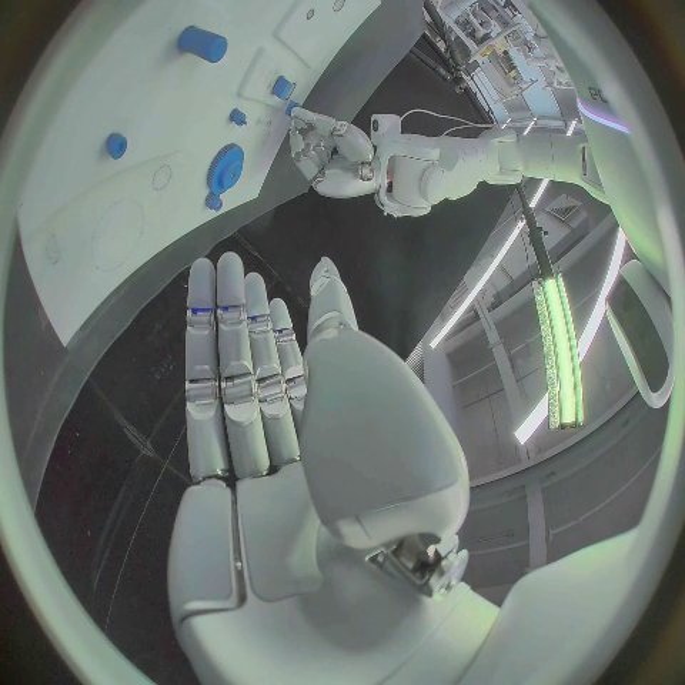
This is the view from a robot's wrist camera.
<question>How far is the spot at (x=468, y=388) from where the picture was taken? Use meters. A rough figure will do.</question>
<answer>2.37 meters.</answer>
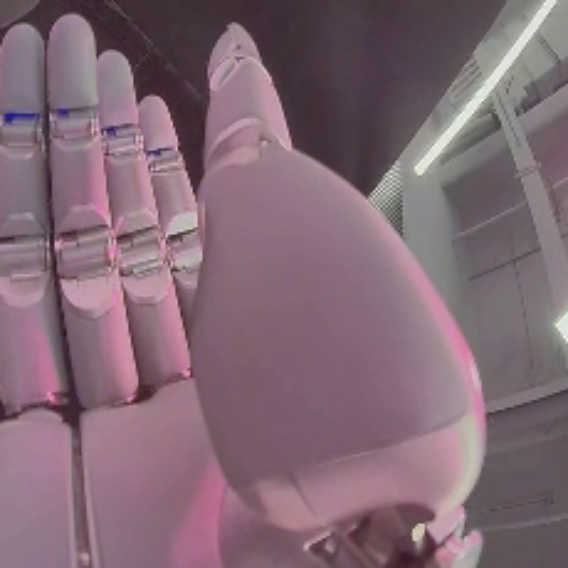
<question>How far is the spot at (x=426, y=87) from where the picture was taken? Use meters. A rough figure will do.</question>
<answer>1.20 meters.</answer>
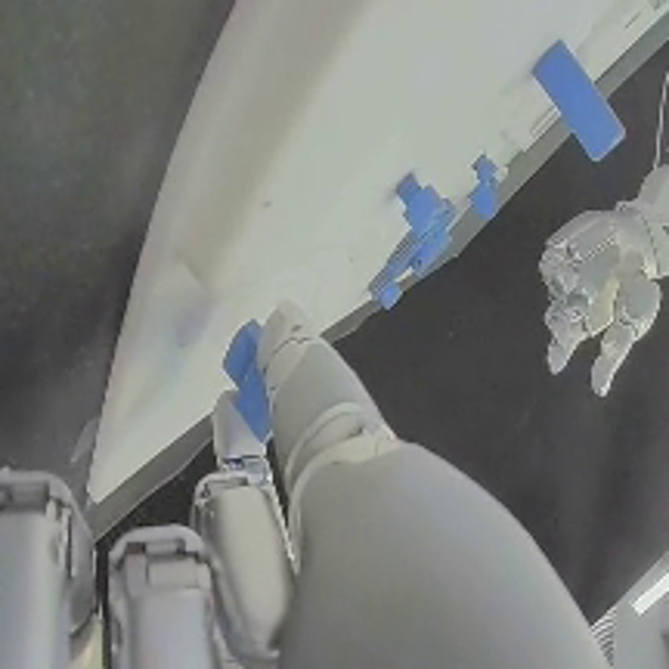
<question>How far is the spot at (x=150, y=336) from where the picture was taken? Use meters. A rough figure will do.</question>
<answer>0.11 meters.</answer>
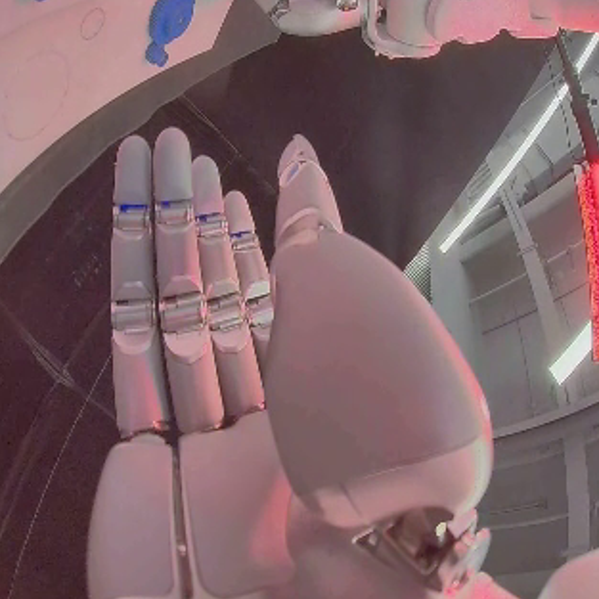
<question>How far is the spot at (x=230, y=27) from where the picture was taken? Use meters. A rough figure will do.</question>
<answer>0.34 meters.</answer>
